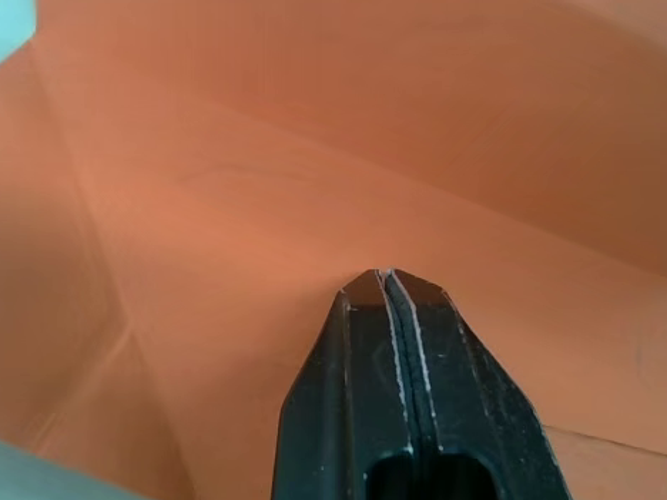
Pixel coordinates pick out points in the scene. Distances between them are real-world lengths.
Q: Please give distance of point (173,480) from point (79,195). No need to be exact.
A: 51 mm
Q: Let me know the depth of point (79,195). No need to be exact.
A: 99 mm
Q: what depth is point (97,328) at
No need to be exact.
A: 91 mm
